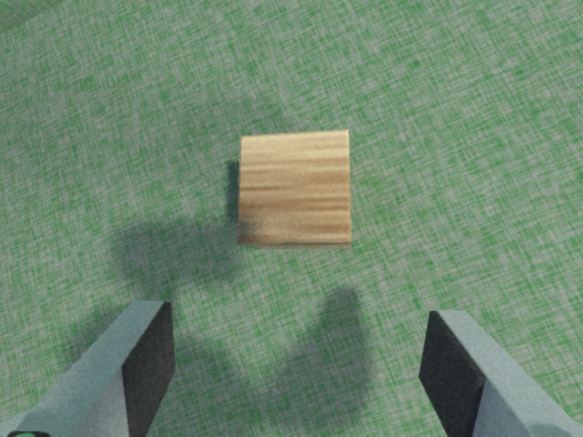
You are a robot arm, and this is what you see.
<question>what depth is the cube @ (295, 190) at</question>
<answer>approx. 13.9 centimetres</answer>
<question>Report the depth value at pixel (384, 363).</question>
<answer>approx. 16.6 centimetres</answer>
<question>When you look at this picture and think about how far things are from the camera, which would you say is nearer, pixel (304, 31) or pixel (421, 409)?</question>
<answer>pixel (421, 409)</answer>
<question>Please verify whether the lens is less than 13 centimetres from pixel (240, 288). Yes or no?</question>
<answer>no</answer>
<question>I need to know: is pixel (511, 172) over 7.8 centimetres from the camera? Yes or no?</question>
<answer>yes</answer>
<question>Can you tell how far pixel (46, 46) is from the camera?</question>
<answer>approx. 23.0 centimetres</answer>
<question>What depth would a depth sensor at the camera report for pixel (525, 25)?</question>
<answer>approx. 17.8 centimetres</answer>
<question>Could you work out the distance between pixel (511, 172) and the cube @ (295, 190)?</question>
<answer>approx. 10.9 centimetres</answer>
